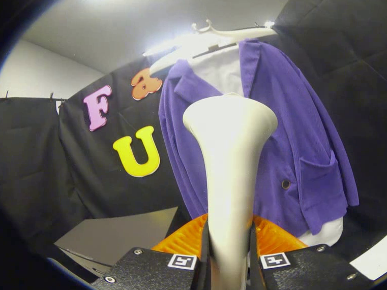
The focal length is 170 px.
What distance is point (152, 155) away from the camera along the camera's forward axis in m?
1.005

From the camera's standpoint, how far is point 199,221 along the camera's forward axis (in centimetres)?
12.7

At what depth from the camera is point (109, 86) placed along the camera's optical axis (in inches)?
42.49

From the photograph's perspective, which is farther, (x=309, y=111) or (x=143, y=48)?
(x=143, y=48)

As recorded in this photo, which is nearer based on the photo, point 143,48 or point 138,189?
point 138,189

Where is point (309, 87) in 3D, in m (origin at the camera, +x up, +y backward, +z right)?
(0.154, -0.291, 0.259)

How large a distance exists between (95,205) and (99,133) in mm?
578

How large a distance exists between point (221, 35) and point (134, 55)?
3030mm

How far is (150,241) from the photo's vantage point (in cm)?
34.0

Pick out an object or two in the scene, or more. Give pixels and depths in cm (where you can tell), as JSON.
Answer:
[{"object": "white hanger", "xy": [233, 33]}, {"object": "cream steamer", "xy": [227, 176], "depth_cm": 11.7}, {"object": "purple jacket", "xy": [303, 145], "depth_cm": 29.3}]

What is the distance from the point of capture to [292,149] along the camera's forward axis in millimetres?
298

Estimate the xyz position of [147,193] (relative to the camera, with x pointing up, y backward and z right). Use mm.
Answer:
(-342, -985, -298)

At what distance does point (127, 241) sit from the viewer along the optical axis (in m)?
0.362

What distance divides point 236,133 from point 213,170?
37mm

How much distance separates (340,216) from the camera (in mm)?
258

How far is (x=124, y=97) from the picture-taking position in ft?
3.479

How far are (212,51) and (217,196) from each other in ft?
1.406

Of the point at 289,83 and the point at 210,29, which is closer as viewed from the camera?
the point at 289,83
